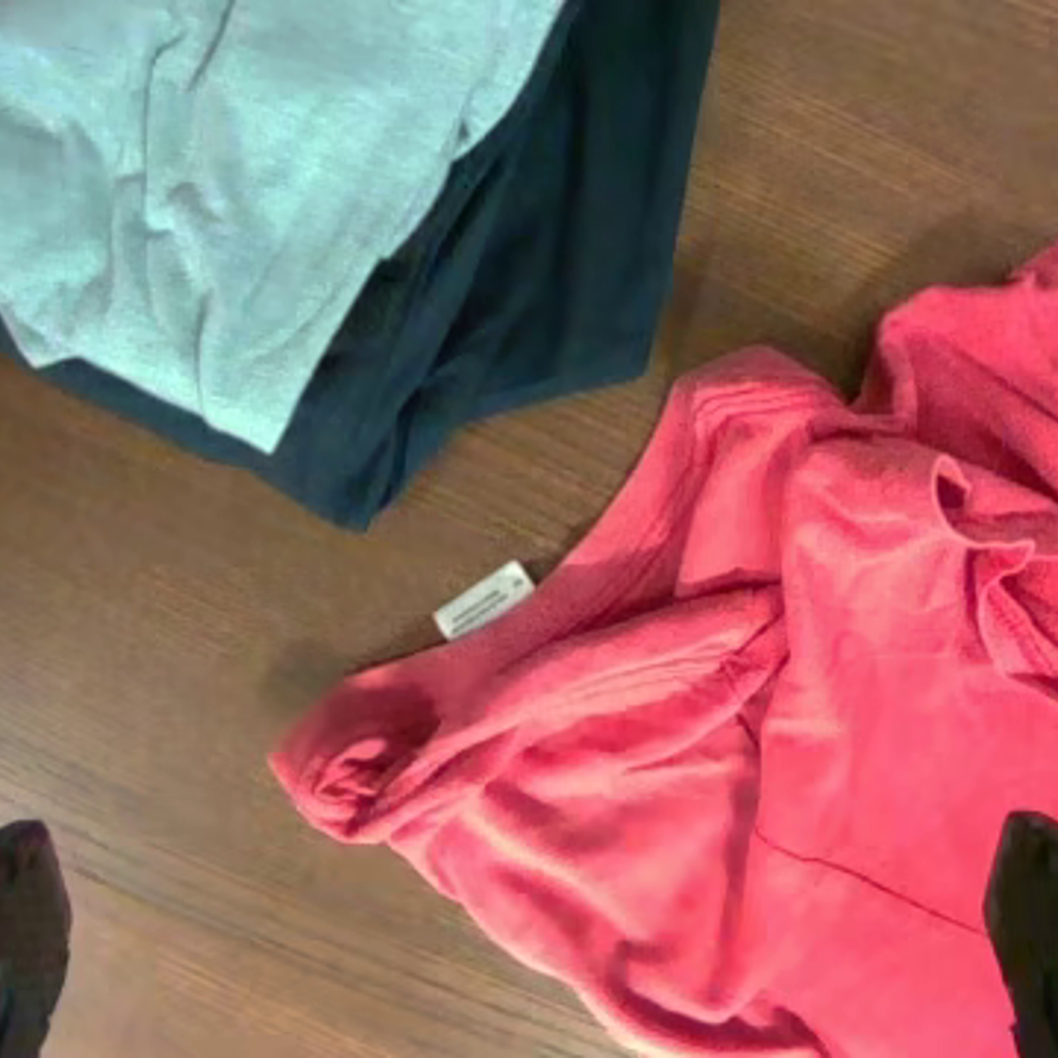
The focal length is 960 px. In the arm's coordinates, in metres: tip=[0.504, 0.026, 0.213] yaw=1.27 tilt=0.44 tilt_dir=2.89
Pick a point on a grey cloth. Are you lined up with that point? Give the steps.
Grey cloth: at (142, 163)
Where the gripper would land: (547, 622)
Error right in the image ≈ -0.102 m
Error up in the image ≈ 0.122 m
Image right, in the arm's axes = (cos(yaw), sin(yaw)) = (cos(1.27), sin(1.27)) = (0.296, 0.955)
Image up, in the arm's axes = (-sin(yaw), cos(yaw)) = (-0.955, 0.296)
Move = error right × image right + error up × image up = -0.102 × (0.296, 0.955) + 0.122 × (-0.955, 0.296) = (-0.147, -0.061) m
New position = tip + move = (0.504, 0.026) + (-0.147, -0.061) = (0.357, -0.035) m
Length of the move = √((-0.147)² + (-0.061)²) = 0.159 m
Lined up (within 0.02 m)? 0.159 ≥ 0.02, so no
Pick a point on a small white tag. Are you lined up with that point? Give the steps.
Small white tag: at (483, 603)
Where the gripper would land: (547, 622)
Error right in the image ≈ -0.020 m
Error up in the image ≈ 0.005 m
Image right, in the arm's axes = (cos(yaw), sin(yaw)) = (cos(1.27), sin(1.27)) = (0.296, 0.955)
Image up, in the arm's axes = (-sin(yaw), cos(yaw)) = (-0.955, 0.296)
Move = error right × image right + error up × image up = -0.020 × (0.296, 0.955) + 0.005 × (-0.955, 0.296) = (-0.011, -0.018) m
New position = tip + move = (0.504, 0.026) + (-0.011, -0.018) = (0.493, 0.008) m
Length of the move = √((-0.011)² + (-0.018)²) = 0.021 m
Lined up (within 0.02 m)? 0.021 ≥ 0.02, so no
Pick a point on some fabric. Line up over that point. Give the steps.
Fabric: at (504, 318)
Where the gripper would land: (547, 622)
Error right in the image ≈ -0.013 m
Error up in the image ≈ 0.093 m
Image right, in the arm's axes = (cos(yaw), sin(yaw)) = (cos(1.27), sin(1.27)) = (0.296, 0.955)
Image up, in the arm's axes = (-sin(yaw), cos(yaw)) = (-0.955, 0.296)
Move = error right × image right + error up × image up = -0.013 × (0.296, 0.955) + 0.093 × (-0.955, 0.296) = (-0.093, 0.015) m
New position = tip + move = (0.504, 0.026) + (-0.093, 0.015) = (0.411, 0.041) m
Length of the move = √((-0.093)² + 0.015²) = 0.094 m
Lined up before the move (within 0.02 m)? 0.094 ≥ 0.02, so no
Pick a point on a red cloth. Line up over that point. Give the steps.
Red cloth: at (1056, 586)
Where the gripper would land: (547, 622)
Error right in the image ≈ 0.160 m
Error up in the image ≈ 0.014 m
Image right, in the arm's axes = (cos(yaw), sin(yaw)) = (cos(1.27), sin(1.27)) = (0.296, 0.955)
Image up, in the arm's axes = (-sin(yaw), cos(yaw)) = (-0.955, 0.296)
Move = error right × image right + error up × image up = 0.160 × (0.296, 0.955) + 0.014 × (-0.955, 0.296) = (0.034, 0.157) m
New position = tip + move = (0.504, 0.026) + (0.034, 0.157) = (0.538, 0.183) m
Length of the move = √(0.034² + 0.157²) = 0.161 m
Lined up before the move (within 0.02 m)? 0.161 ≥ 0.02, so no
